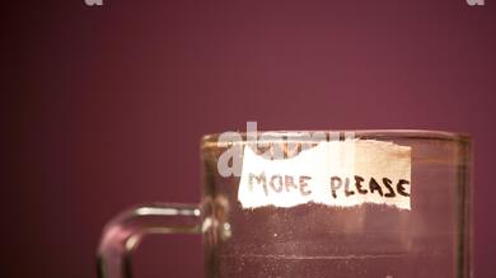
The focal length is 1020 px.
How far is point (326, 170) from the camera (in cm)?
29.4
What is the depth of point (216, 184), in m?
0.309
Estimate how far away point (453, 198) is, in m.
0.306
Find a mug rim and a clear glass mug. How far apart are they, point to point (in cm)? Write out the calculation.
Mug rim: pixel (356, 132), depth ≈ 29.2 cm
Clear glass mug: pixel (319, 235), depth ≈ 29.4 cm
Offset in the image plane ≈ 3.2 cm
Depth offset = 29.4 − 29.2 = 0.2 cm
Straight-line distance = √(offset in the image plane² + depth offset²) = √(3.2² + 0.2²) = 3.2 cm
